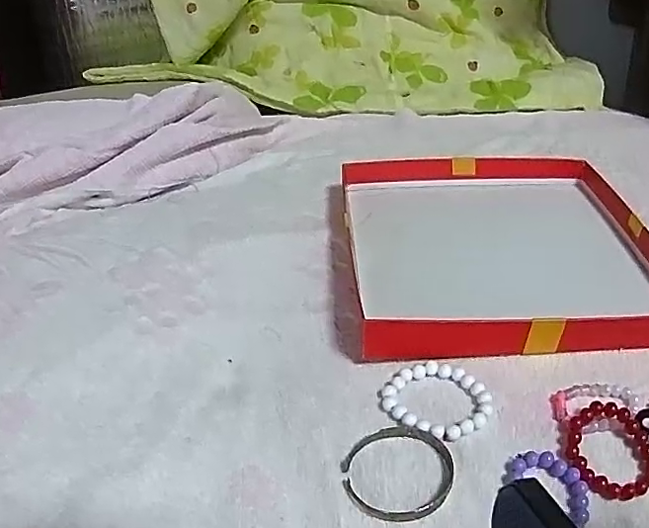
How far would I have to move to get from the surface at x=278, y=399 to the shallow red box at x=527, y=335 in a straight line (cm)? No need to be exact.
17 centimeters

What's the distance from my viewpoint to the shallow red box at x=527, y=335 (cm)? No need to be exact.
40 centimeters

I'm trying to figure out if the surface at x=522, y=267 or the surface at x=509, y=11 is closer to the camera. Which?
The surface at x=522, y=267

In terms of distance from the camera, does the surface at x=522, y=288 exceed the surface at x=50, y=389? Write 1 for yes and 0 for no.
1

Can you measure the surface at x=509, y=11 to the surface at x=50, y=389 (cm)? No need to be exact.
98 centimeters

